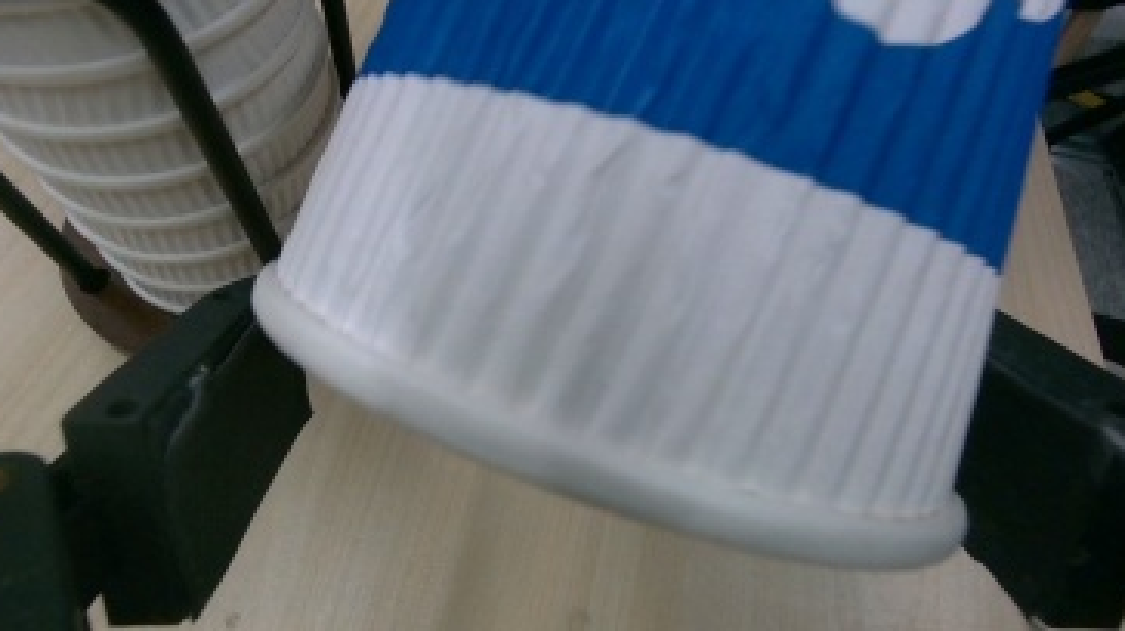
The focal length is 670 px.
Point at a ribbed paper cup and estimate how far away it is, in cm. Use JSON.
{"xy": [638, 264], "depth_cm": 5.5}
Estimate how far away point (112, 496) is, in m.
0.065
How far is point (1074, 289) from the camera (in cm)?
23.2
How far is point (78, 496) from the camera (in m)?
0.065
